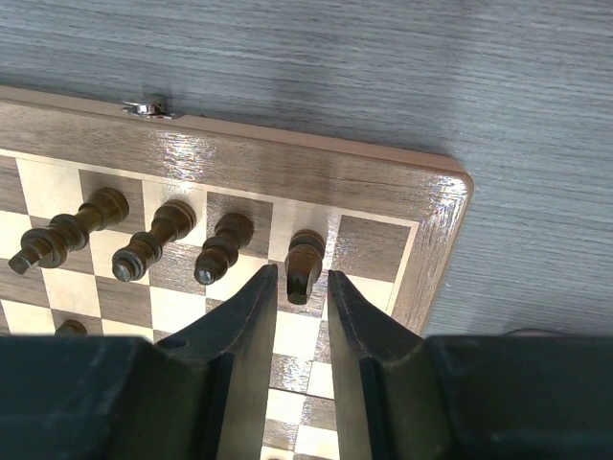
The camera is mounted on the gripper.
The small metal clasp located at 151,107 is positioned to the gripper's left.
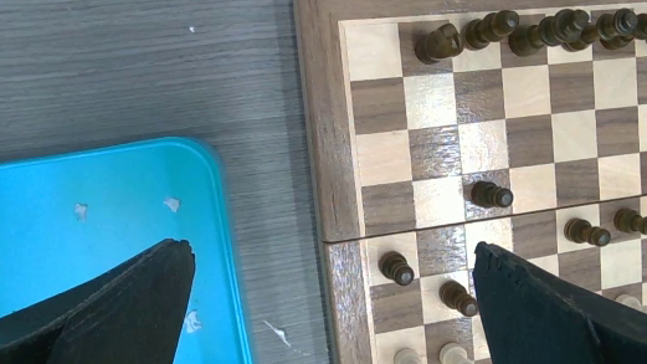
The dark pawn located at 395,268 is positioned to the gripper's right.
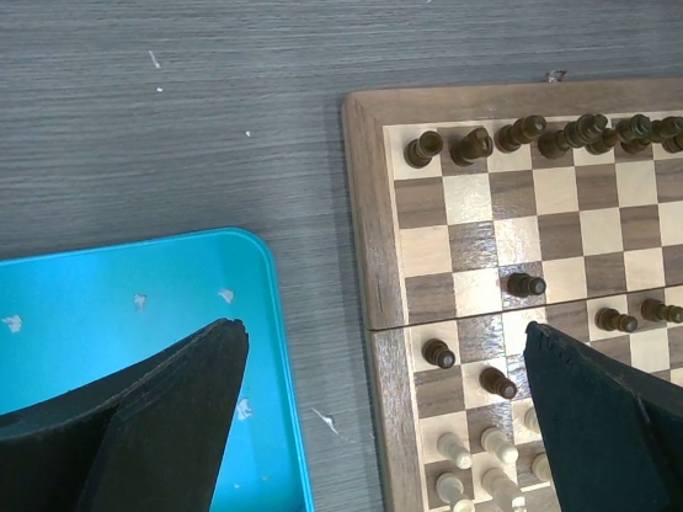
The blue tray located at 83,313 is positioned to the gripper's left.
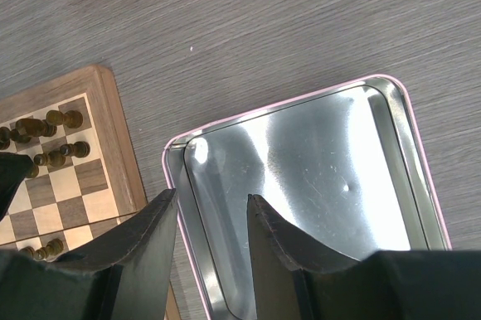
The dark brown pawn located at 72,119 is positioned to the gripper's left.
